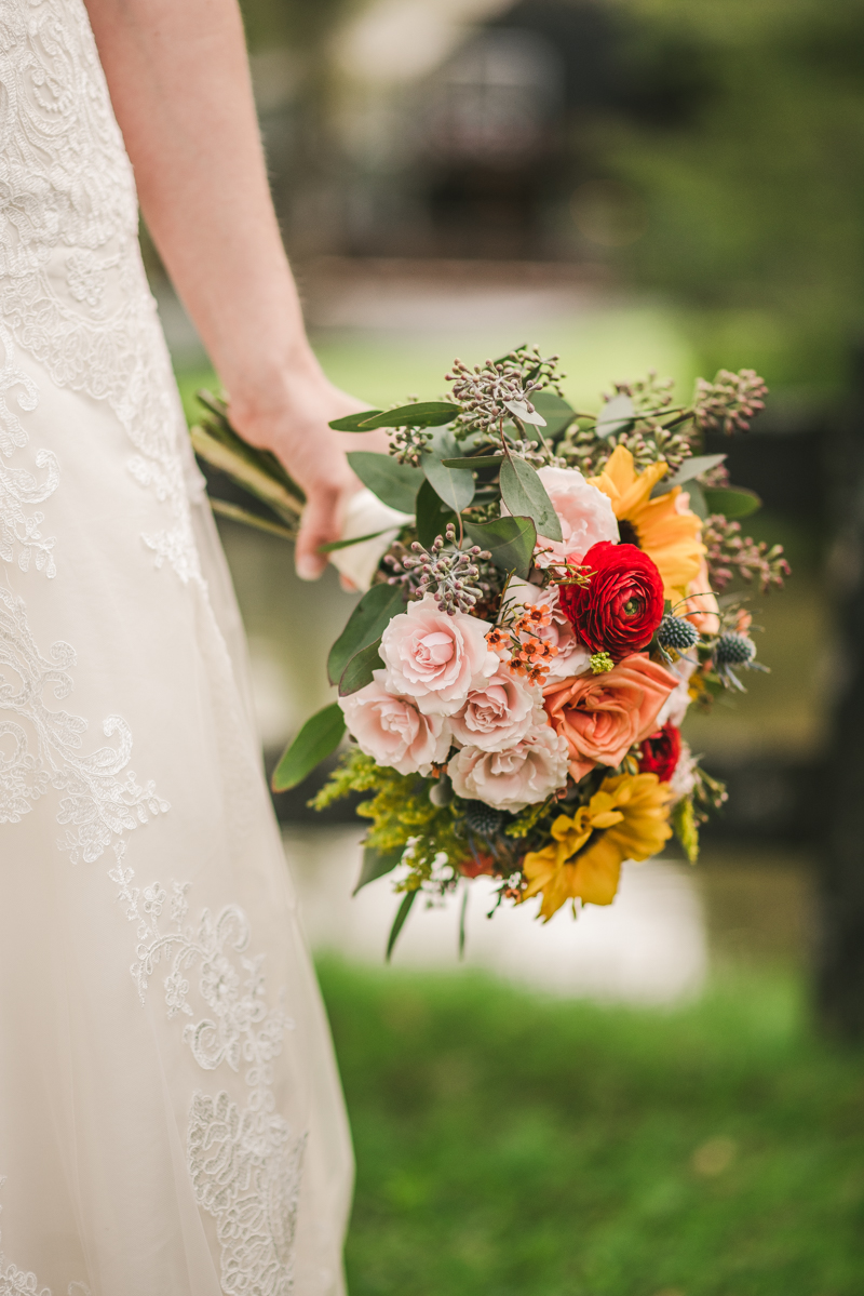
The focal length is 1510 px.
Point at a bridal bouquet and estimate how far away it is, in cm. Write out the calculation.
Position in the image: (530, 627)
Opposite edges: (390, 949), (556, 358)
Size in pixels = sqrt((556 - 390)^2 + (949 - 358)^2) = 614 px
Real size: about 32.4 cm
Distance from the camera = focal length * real size / size in pixels = 1510 * 32.4 / 614 = 79.7 cm
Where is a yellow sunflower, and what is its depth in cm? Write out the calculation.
Position in the image: (599, 842)
Opposite edges: (525, 898), (666, 783)
Size in pixels = sqrt((666 - 525)^2 + (898 - 783)^2) = 182 px
Real size: about 9.7 cm
Distance from the camera = focal length * real size / size in pixels = 1510 * 9.7 / 182 = 80.5 cm
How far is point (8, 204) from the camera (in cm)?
74.3
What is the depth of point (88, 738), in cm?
73.2
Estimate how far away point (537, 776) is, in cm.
77.1
